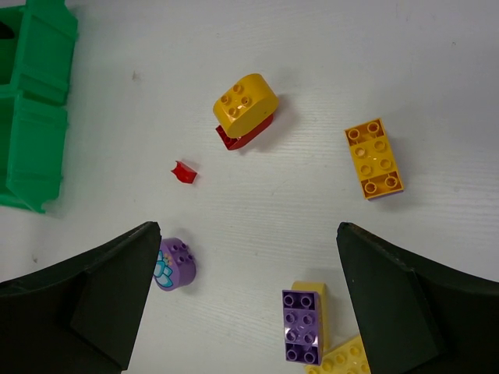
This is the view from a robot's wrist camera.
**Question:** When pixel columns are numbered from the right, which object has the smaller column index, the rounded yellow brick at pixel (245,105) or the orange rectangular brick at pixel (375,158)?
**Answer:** the orange rectangular brick

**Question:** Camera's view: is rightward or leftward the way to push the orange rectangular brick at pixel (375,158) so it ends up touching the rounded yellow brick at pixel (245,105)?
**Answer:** leftward

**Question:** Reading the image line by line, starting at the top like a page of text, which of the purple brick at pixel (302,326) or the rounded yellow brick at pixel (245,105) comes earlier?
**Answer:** the rounded yellow brick

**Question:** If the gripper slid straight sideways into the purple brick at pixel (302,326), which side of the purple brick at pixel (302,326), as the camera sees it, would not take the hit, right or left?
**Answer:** right

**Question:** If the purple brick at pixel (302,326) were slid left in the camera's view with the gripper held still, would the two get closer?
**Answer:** yes

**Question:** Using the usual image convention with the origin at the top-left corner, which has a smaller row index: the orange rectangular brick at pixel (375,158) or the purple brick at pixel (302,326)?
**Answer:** the orange rectangular brick

